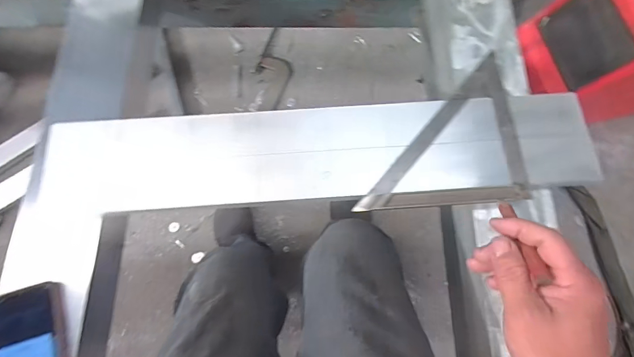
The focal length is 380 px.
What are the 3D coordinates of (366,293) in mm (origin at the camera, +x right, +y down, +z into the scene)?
(54, 126, 418)

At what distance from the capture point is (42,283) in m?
0.43

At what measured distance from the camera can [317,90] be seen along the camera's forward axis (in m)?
1.20

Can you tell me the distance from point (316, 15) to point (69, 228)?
1.848 ft

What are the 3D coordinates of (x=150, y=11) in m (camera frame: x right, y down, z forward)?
(-0.295, -0.296, 0.670)

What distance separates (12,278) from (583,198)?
4.084 ft

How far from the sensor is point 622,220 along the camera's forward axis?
40.67 inches

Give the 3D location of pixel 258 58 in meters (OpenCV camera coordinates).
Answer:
(-0.192, -0.390, 1.237)

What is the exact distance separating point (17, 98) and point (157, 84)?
0.46 m

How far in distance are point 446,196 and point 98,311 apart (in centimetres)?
44.3

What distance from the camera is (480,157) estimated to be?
471mm

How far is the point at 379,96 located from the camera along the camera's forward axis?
3.937ft

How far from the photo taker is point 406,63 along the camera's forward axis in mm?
1206

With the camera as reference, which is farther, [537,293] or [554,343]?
[537,293]

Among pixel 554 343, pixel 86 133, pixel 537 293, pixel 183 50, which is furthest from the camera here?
pixel 183 50

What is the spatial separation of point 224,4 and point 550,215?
65.1cm

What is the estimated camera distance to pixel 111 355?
92.8 centimetres

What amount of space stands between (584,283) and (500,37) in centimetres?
39.7

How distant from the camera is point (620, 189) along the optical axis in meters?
1.08

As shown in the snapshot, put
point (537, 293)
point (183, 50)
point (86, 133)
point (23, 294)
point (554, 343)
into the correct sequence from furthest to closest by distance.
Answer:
1. point (183, 50)
2. point (86, 133)
3. point (23, 294)
4. point (537, 293)
5. point (554, 343)

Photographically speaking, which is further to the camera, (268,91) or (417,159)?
(268,91)

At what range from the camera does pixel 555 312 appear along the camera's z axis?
280mm

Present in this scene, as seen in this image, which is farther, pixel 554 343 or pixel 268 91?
pixel 268 91
